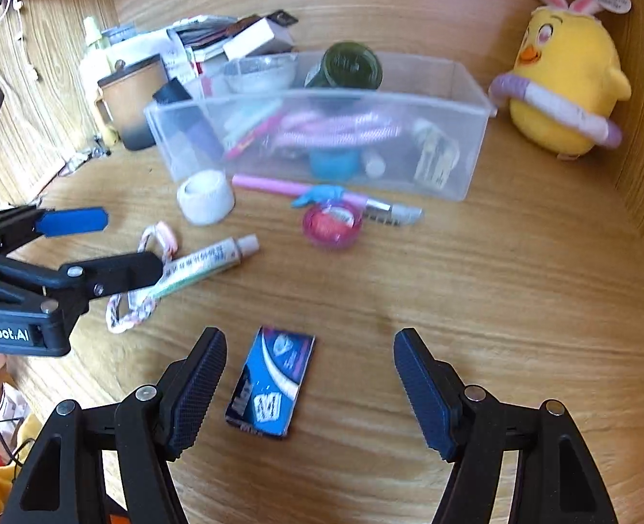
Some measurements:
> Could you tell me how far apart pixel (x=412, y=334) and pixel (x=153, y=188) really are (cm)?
26.2
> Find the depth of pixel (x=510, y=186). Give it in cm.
20.7
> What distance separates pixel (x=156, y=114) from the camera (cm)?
19.4
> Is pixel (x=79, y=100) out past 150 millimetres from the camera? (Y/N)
Y
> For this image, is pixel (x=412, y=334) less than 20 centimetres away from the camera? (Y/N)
Y
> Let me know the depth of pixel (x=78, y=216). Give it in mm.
158
